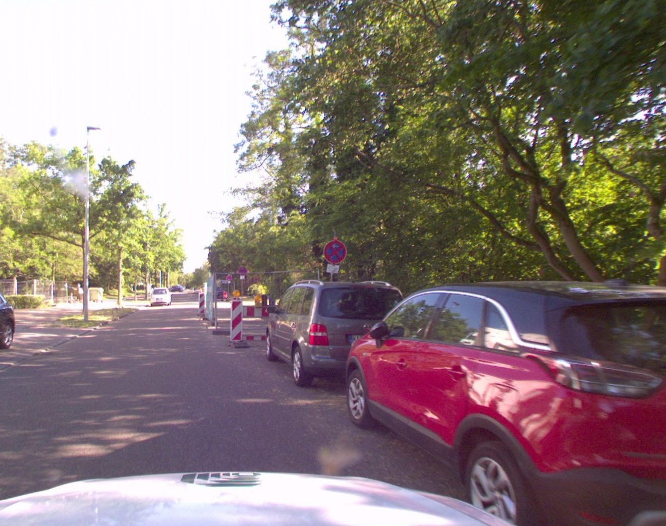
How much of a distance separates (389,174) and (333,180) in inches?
292

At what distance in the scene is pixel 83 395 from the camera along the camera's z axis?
6.36 m

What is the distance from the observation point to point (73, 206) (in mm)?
21291

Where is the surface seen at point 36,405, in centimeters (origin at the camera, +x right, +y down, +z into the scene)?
(-397, 189, 579)

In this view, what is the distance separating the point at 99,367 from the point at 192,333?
6972 millimetres

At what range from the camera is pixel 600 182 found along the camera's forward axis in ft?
44.0

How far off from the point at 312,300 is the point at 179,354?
15.1ft

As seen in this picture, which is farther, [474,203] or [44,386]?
[474,203]

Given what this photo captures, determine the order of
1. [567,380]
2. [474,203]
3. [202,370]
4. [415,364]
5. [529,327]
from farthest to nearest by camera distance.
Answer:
1. [474,203]
2. [202,370]
3. [415,364]
4. [529,327]
5. [567,380]

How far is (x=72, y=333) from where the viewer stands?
15.5 m

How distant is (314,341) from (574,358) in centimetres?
470

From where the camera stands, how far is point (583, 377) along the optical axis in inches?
112

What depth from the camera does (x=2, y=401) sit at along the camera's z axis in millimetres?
5911

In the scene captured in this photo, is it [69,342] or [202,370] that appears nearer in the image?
[202,370]

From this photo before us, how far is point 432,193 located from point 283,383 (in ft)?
23.6

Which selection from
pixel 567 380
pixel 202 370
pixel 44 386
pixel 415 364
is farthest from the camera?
pixel 202 370

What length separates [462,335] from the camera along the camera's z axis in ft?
12.3

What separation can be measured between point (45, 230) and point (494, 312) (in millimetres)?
23424

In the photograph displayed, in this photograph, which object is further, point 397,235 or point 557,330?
point 397,235

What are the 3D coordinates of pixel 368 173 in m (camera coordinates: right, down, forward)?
(0.79, -2.40, 14.16)

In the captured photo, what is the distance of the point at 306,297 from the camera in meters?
7.35

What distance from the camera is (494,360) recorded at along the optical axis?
3270mm

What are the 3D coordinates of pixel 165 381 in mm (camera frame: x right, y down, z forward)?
(-2718, 1899, 7475)
